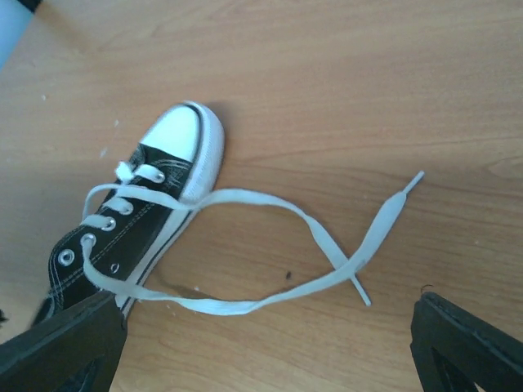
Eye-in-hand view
Measured at the fingertips, my distance to the shoe @ (175,162) is 18 centimetres.
